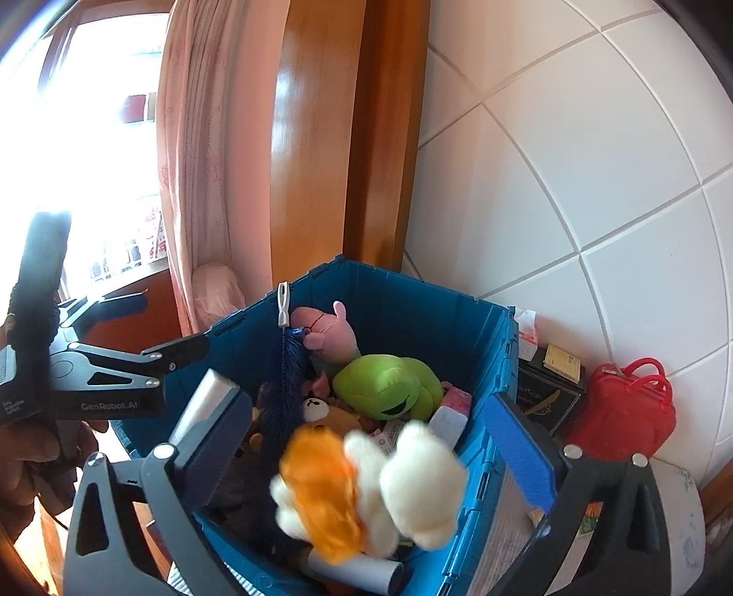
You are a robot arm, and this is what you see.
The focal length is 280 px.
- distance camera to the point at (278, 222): 0.80 metres
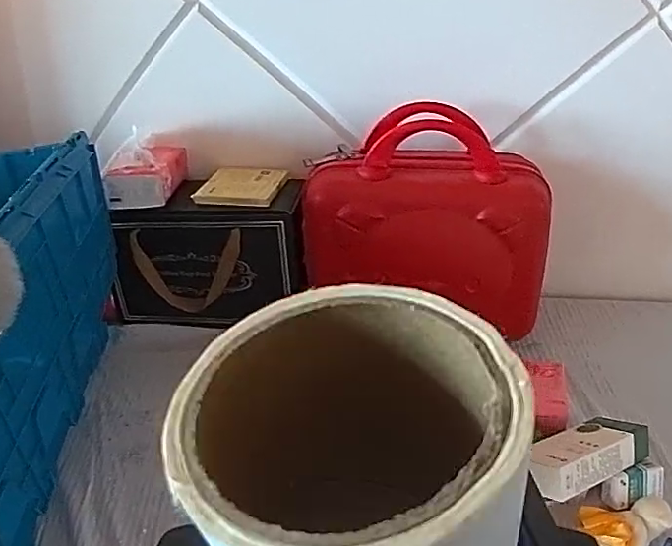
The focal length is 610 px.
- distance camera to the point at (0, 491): 0.42 metres
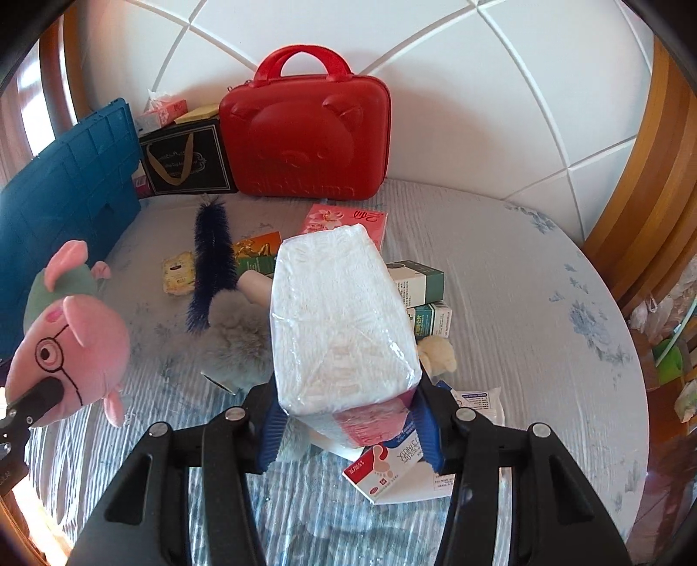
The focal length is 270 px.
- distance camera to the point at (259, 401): 0.08 metres
